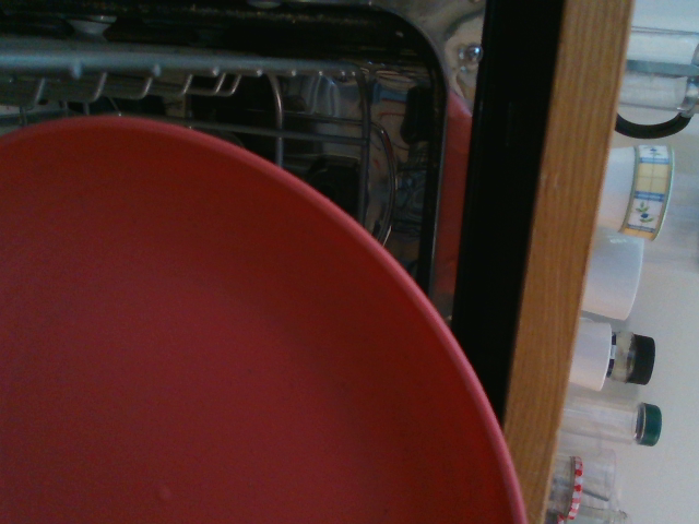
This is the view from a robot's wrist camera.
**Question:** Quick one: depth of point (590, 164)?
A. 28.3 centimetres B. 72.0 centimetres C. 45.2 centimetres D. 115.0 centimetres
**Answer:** A.

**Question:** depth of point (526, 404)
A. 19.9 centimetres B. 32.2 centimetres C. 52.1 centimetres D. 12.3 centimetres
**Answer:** B.

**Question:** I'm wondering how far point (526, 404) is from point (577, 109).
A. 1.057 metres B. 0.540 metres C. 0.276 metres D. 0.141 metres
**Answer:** D.

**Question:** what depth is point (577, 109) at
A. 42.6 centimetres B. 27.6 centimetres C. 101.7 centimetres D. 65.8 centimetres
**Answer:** B.

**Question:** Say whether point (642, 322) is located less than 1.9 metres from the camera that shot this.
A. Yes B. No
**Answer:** A.

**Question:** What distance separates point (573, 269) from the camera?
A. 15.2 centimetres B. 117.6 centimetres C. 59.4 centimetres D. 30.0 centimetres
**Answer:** D.

